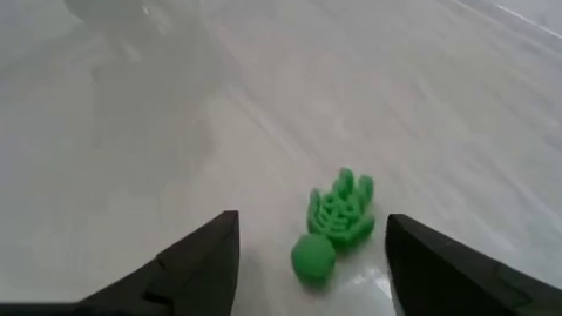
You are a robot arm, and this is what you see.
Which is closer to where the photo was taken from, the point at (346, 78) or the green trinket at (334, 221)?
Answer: The green trinket at (334, 221)
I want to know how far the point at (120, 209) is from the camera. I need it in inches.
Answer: 5.6 inches
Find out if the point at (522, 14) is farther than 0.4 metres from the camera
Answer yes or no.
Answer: No
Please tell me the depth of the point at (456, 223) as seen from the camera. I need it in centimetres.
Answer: 11.7 centimetres
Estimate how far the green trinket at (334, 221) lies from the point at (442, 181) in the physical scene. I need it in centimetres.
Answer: 4.0 centimetres
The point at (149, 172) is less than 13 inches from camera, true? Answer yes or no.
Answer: Yes
